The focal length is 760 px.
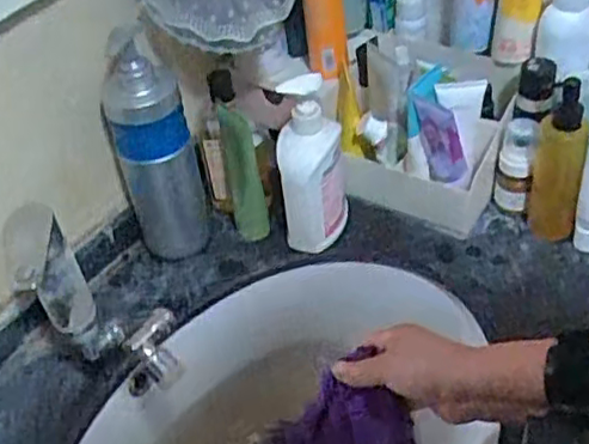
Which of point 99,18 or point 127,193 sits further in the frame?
point 127,193

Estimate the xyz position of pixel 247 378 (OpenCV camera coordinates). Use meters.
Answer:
(-0.053, 0.177, 0.862)

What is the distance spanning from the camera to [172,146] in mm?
753

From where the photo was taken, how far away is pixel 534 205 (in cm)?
79.1

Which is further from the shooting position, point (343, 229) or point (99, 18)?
point (343, 229)

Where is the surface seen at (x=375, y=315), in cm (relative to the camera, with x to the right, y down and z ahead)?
(9.4, 10.7, 87.5)

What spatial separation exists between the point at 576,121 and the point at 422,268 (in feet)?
0.706

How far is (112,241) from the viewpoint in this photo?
2.690 ft

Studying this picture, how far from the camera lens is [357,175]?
838 millimetres

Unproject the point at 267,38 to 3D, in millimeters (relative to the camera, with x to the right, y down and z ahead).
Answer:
(-28, -187, 770)

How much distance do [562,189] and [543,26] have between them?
0.176m

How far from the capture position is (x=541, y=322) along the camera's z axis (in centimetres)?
77.0

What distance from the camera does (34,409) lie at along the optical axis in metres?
0.704

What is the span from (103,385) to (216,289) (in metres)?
0.150

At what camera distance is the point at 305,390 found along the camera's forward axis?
89.2cm

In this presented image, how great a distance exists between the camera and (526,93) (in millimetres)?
786

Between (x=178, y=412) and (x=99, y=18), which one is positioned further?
(x=178, y=412)

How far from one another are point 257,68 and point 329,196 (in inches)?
6.32

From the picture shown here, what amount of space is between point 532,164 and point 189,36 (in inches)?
14.73

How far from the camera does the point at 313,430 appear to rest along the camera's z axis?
0.710 meters

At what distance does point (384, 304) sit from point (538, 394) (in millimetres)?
347
